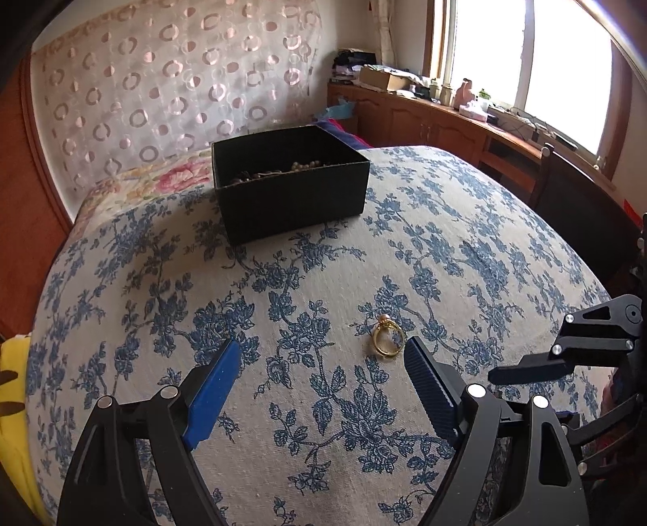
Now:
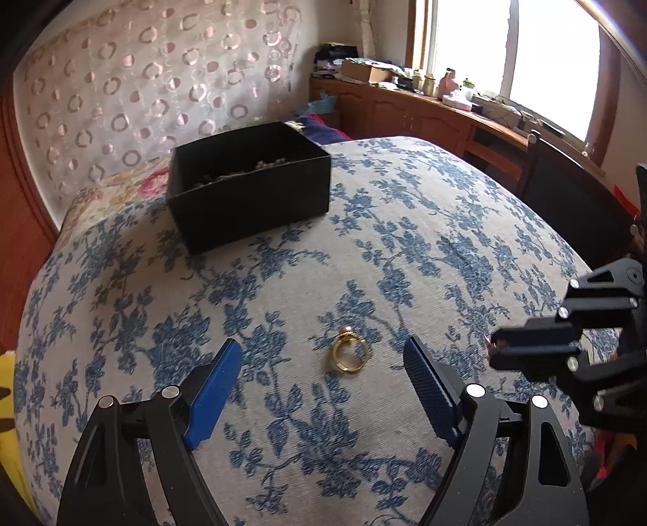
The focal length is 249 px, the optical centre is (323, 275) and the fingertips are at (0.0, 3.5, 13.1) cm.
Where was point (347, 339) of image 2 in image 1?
[386, 326]
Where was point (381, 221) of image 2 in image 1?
[410, 224]
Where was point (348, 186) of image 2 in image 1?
[378, 190]
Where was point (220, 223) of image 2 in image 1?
[264, 217]
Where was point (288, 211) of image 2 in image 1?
[325, 210]
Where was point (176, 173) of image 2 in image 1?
[216, 168]
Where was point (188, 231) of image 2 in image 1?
[229, 223]
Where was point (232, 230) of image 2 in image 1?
[274, 224]
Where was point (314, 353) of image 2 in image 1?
[356, 338]
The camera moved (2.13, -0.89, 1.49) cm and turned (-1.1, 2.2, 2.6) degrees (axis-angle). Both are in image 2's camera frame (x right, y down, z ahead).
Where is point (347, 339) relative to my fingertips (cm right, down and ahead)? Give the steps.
Same point in image 1: (386, 326)
Lens distortion: small
With the camera's turn undone = (386, 326) rotated by (1.1, -2.2, -2.6) degrees = (378, 318)
Shift in x = 378 − 347 = 31 px
Pixels from centre = 378 − 323 = 55 px
Depth = (focal length × move right − pixels from centre × move ahead) / shift = (249 × 2.13 − 55 × 1.49) / 31 = (530.37 − 81.95) / 31 = 448.42 / 31 = 14.5 cm
Right of the camera = (x − centre x) × depth / focal length = (347 − 323) × 14.5 / 249 = 1.4 cm
Down from the camera = (y − centre y) × depth / focal length = (339 − 275) × 14.5 / 249 = 3.7 cm
From the fingertips = (right, down, depth) − fingertips = (1.4, 3.7, 14.5) − (0.0, 3.5, 13.1) = (1.4, 0.2, 1.4) cm
If I closed now, would that point be between the fingertips? maybe
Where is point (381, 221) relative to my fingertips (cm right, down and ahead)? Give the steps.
Same point in image 1: (410, 224)
Lens distortion: too large to triangulate
Depth by eye ≈ 21.5 cm
Right of the camera ≈ 5.2 cm
Down from the camera ≈ -4.8 cm
From the fingertips = (right, down, depth) − fingertips = (5.2, -4.8, 21.5) − (0.0, 3.5, 13.1) = (5.2, -8.3, 8.4) cm
If I closed now, would that point be between the fingertips? no
